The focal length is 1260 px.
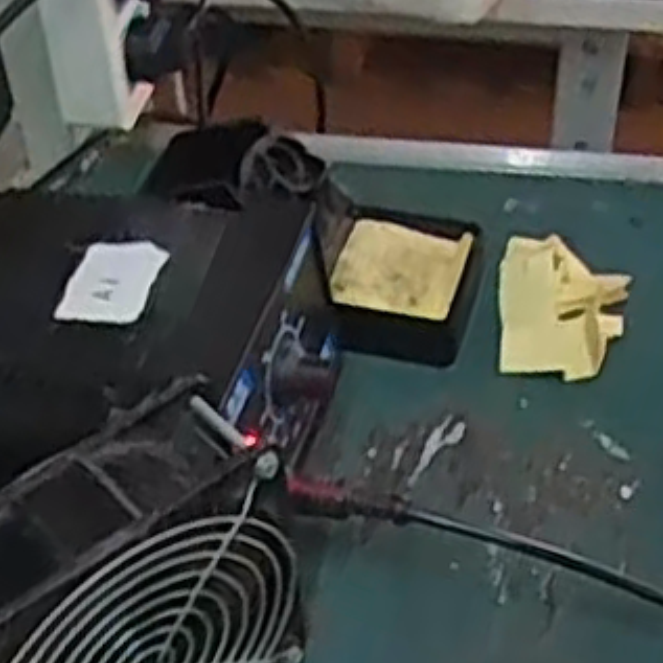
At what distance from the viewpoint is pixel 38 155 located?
65.9 cm

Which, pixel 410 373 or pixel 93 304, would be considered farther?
pixel 410 373

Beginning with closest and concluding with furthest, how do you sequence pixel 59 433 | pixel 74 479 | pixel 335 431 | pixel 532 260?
pixel 74 479
pixel 59 433
pixel 335 431
pixel 532 260

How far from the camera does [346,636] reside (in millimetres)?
448

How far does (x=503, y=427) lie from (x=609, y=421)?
44mm

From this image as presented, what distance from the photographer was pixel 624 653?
0.44m

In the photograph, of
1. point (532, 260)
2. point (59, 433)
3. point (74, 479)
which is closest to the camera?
point (74, 479)

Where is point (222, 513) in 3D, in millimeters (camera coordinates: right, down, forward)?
(-32, 54, 367)

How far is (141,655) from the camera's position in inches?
14.74

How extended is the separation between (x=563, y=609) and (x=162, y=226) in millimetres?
210

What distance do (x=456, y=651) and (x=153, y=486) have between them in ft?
0.47

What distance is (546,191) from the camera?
64.1cm

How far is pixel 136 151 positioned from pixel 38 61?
8.6 cm

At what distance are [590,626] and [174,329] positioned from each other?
185 mm

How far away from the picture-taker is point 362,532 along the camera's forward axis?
18.70 inches

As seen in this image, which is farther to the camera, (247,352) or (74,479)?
(247,352)

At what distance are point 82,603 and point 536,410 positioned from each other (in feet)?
0.81

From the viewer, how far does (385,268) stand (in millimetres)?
568

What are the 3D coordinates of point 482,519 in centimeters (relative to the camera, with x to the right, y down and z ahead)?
(5.9, 7.4, 48.9)

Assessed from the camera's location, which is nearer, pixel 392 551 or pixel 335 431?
pixel 392 551

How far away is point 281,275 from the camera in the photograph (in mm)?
477

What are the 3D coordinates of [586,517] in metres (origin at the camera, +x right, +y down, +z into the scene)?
(0.100, 0.073, 0.488)

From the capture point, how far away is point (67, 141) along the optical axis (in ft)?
2.10
